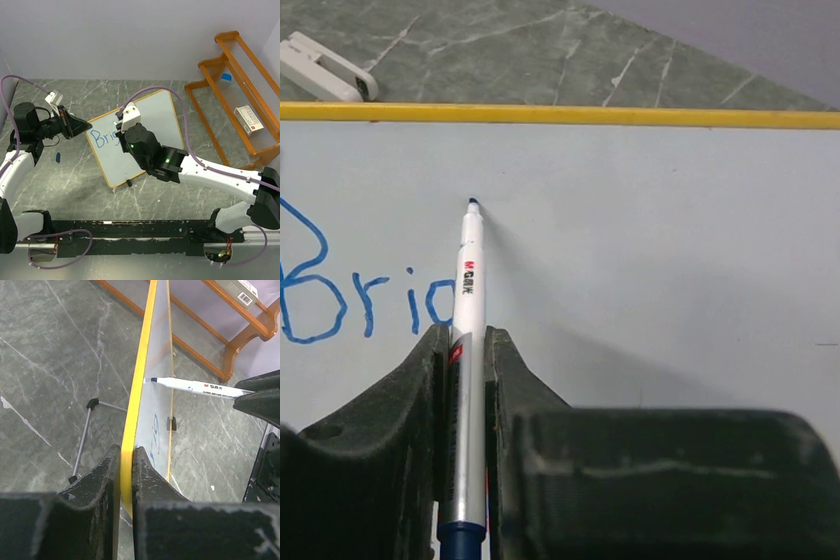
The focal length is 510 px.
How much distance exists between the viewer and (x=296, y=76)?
449 millimetres

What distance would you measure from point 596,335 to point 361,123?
137 mm

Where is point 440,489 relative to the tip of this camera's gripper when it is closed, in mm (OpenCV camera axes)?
(1, 25, -45)

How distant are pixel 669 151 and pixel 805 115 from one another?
52 mm

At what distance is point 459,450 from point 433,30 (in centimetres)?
52.8

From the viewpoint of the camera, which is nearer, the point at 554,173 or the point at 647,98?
the point at 554,173

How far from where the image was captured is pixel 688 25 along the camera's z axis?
558 millimetres

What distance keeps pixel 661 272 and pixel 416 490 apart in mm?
166

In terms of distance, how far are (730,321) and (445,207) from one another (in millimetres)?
141

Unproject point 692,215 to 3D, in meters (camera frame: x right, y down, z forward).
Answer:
(0.054, -0.027, 0.218)

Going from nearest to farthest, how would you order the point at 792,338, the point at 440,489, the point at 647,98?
the point at 440,489, the point at 792,338, the point at 647,98

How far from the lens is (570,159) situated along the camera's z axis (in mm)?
199

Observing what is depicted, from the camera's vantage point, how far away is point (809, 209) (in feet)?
0.738

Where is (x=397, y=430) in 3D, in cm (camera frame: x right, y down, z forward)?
(-2.5, 2.3, 7.5)

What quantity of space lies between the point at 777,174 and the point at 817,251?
0.044m

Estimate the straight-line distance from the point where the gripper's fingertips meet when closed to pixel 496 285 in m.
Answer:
0.075

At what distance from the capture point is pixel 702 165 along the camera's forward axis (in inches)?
8.21

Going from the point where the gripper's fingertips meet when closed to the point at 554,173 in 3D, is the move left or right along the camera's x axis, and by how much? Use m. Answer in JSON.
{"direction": "right", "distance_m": 0.023}

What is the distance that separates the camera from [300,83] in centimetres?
45.4

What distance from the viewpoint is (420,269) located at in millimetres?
212

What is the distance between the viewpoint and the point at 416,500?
0.082m

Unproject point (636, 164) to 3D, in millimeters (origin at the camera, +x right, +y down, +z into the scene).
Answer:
(29, -46, 204)

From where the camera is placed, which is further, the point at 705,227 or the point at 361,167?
the point at 705,227

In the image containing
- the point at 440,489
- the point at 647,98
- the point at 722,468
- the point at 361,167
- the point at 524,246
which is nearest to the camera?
the point at 722,468

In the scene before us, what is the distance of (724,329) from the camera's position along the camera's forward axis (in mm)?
248

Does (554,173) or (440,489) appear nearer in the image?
(440,489)

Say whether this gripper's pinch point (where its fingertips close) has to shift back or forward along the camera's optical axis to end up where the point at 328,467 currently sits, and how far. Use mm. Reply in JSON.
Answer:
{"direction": "back", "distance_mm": 104}
